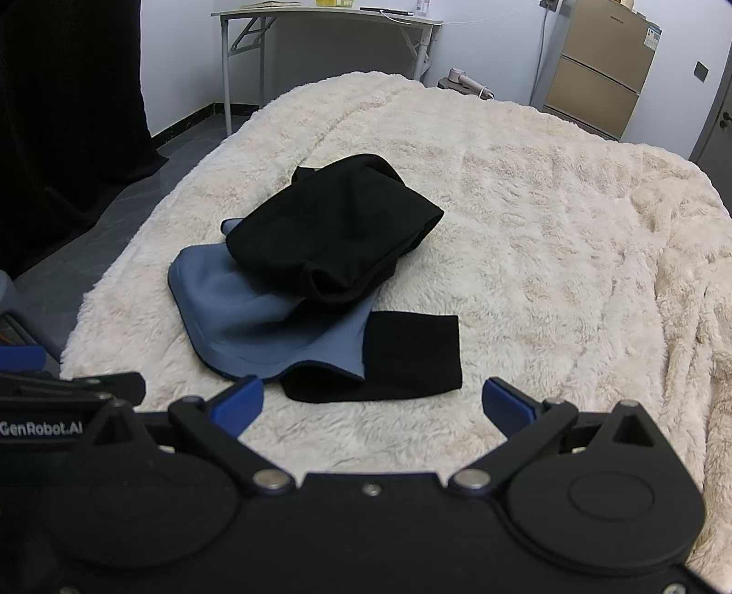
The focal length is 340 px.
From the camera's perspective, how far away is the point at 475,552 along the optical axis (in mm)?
37

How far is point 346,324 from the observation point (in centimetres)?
28.2

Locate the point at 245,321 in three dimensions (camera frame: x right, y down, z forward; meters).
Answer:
(-0.097, 0.020, 0.262)

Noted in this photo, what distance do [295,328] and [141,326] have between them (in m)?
0.158

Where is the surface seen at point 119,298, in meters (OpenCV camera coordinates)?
(-0.260, 0.002, 0.289)

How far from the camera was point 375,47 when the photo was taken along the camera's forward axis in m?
1.333

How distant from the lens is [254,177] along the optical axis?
0.424 m

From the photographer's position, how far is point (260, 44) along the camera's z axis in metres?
1.352

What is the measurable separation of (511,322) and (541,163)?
1.218 feet

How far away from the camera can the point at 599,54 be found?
0.775 metres

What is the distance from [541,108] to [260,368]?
1413 millimetres

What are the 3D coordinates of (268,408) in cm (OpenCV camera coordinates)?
(-7.7, 8.7, 24.8)

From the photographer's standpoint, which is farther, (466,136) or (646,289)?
(466,136)

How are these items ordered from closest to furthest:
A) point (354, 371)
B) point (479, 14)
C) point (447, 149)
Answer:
1. point (354, 371)
2. point (447, 149)
3. point (479, 14)

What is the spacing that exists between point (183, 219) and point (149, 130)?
5.118ft

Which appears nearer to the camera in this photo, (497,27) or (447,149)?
(447,149)

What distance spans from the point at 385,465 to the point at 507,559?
208mm

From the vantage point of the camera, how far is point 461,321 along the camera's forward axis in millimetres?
312

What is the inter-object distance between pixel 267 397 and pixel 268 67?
1.912 metres

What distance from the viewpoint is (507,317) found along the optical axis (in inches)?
12.60

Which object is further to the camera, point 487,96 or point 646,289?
point 487,96

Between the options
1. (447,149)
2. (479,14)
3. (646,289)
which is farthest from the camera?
(479,14)

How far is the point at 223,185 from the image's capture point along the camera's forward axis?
404 mm
